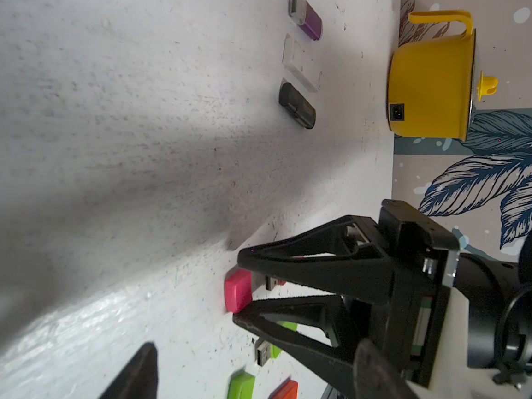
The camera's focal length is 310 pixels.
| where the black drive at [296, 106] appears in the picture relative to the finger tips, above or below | above |
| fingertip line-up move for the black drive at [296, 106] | right 0.031 m / up 0.028 m |
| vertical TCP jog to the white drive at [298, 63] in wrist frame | up 0.055 m |
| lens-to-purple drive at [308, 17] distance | 0.239 m |
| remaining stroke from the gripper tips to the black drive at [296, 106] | 0.165 m |
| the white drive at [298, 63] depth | 0.227 m |
